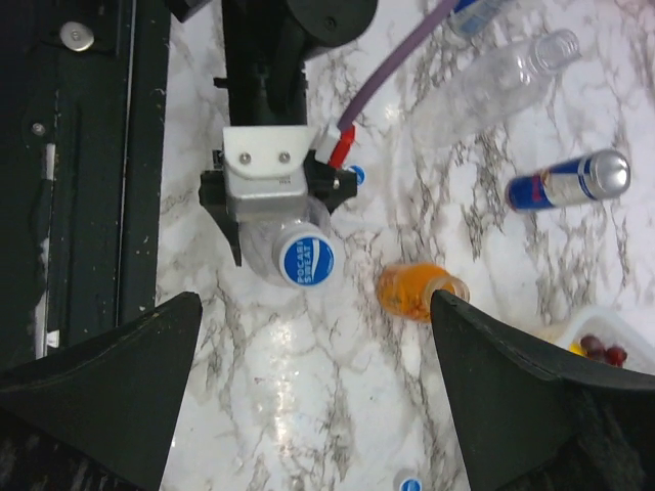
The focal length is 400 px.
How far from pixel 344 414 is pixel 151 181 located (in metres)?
0.33

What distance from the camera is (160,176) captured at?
423 millimetres

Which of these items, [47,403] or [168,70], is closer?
[47,403]

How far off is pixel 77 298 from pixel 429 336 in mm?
389

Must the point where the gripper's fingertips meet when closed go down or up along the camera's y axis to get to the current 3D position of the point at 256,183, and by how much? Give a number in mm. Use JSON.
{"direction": "up", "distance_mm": 52}

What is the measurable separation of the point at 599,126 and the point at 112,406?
0.69m

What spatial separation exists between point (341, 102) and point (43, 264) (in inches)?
14.09

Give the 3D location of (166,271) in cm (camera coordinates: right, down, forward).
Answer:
(-17.1, 2.5, 41.7)

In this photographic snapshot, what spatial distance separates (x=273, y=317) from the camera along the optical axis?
44.3 cm

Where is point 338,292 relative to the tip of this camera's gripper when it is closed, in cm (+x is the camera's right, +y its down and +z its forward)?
(1.5, 3.1, 31.5)

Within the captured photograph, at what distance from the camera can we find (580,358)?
81mm

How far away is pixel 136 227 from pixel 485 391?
1.330ft

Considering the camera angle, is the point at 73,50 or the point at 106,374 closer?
the point at 106,374

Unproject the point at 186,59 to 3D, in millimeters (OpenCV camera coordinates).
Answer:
(-156, -204, 432)

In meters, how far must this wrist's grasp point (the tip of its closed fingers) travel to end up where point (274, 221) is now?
0.09

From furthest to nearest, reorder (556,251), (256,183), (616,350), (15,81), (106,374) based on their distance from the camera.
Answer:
(556,251), (616,350), (15,81), (256,183), (106,374)

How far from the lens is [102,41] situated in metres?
0.41

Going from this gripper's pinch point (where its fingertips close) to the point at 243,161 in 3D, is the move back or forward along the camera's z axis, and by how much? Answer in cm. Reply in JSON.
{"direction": "forward", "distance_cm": 5.3}

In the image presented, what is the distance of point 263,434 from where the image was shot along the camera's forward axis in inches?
17.10

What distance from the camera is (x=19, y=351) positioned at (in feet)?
1.23

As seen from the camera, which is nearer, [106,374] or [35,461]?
[35,461]

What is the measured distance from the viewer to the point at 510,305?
52.3 cm

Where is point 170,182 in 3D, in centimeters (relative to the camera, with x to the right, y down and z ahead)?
(-16.8, -6.9, 42.2)

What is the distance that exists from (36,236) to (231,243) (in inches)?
8.43

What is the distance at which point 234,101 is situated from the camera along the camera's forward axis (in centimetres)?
27.6

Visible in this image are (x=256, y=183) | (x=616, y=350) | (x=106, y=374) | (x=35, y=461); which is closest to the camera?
(x=35, y=461)

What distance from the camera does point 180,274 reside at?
42.0cm
